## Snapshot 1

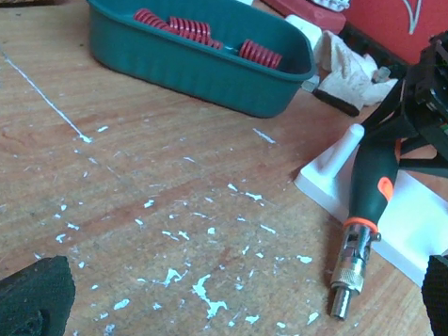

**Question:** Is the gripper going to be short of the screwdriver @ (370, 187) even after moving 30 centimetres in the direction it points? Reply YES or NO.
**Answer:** NO

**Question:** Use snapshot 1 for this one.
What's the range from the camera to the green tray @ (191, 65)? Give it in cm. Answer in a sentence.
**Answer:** In camera coordinates, the green tray @ (191, 65) has a depth of 35.5 centimetres.

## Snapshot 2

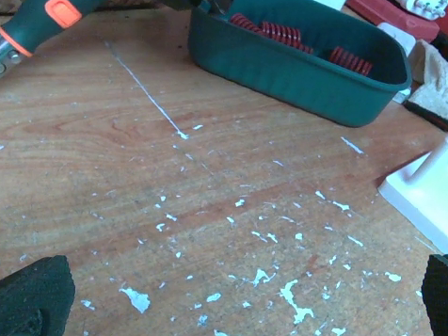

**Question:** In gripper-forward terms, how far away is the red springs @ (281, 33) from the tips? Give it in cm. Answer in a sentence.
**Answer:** Moving straight along its axis, the tool tip reaches the level of the red springs @ (281, 33) after 39.8 centimetres.

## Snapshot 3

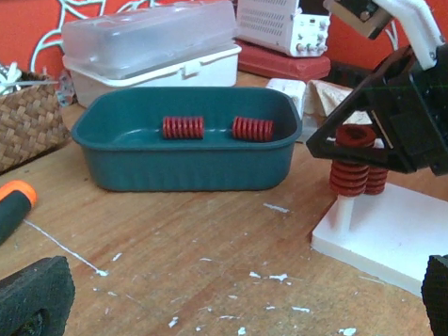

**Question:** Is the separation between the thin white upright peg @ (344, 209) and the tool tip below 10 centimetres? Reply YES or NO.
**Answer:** NO

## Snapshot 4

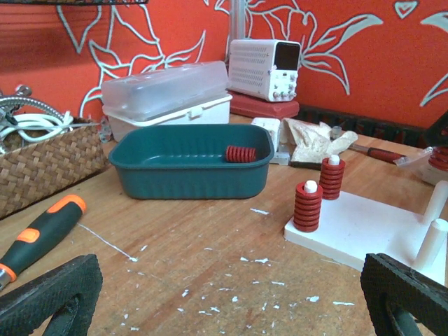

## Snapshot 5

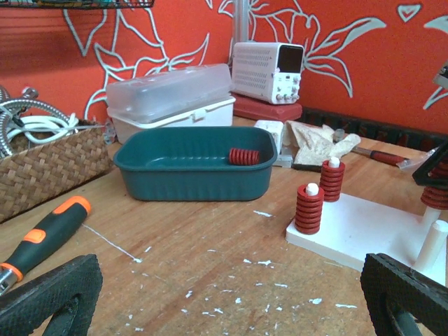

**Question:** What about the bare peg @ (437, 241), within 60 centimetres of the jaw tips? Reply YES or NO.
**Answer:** YES

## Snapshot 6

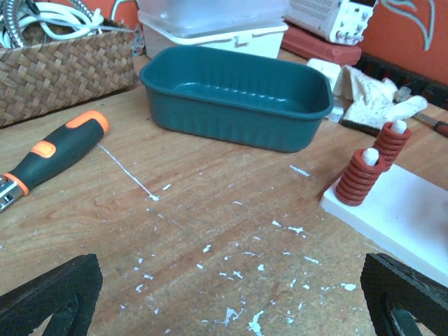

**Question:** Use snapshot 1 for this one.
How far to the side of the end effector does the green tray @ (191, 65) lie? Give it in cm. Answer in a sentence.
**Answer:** To line the gripper up with the green tray @ (191, 65), it needs to move 5.5 centimetres to the left.

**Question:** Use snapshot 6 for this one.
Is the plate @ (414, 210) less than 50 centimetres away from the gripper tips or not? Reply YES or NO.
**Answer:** YES

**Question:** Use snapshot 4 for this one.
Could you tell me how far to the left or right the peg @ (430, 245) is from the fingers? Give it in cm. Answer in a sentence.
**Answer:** The side-to-side move that centers the gripper on the peg @ (430, 245) is 18.4 centimetres to the right.

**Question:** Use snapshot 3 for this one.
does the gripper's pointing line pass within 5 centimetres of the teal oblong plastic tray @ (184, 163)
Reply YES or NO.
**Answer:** NO

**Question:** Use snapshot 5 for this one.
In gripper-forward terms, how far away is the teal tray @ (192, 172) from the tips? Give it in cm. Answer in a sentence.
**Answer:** The approach-axis offset between the TCP and the teal tray @ (192, 172) is 26.2 centimetres.

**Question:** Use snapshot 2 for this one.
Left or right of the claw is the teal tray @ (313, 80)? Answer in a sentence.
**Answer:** To line up with the teal tray @ (313, 80), the gripper must shift right.

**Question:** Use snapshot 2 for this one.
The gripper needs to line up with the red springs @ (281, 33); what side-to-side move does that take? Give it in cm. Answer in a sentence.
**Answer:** I need to move sideways to line up with the red springs @ (281, 33), and the move is 4.0 centimetres to the right.

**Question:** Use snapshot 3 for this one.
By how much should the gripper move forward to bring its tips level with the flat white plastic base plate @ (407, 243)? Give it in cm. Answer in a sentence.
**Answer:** The axial distance from the jaws to the flat white plastic base plate @ (407, 243) is 17.3 centimetres.

